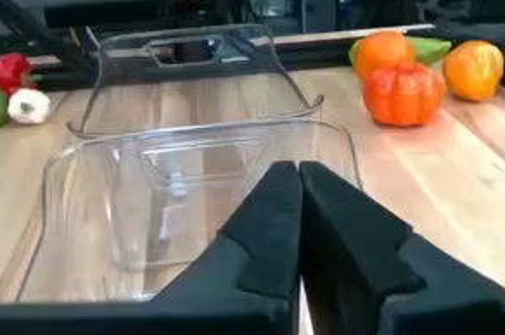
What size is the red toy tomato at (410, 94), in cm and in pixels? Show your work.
Physical size ≈ 8.1 cm
Opposite edges: (364, 94), (443, 94)
Size in the image = 443 − 364 = 79 px
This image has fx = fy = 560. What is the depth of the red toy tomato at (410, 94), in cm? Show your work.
Depth = focal length × physical size / size in the image = 560 × 8.1 / 79 = 57.4 cm
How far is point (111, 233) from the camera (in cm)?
42.8
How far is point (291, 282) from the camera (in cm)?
6.3
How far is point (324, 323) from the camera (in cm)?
8.3
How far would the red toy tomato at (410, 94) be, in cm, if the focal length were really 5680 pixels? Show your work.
Depth = focal length × physical size / size in the image = 5680 × 8.1 / 79 = 582.4 cm
